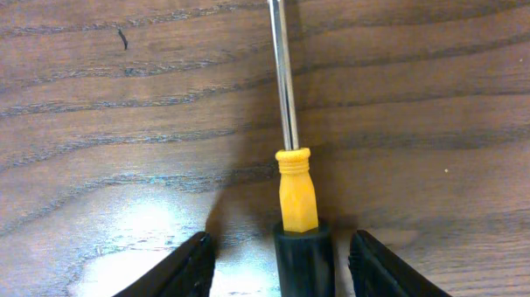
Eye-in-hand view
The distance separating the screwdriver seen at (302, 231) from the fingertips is 0.016 m.
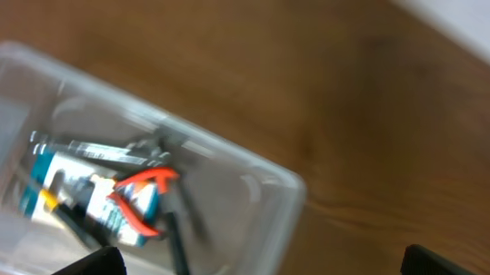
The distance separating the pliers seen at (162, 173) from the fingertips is 0.271 m.
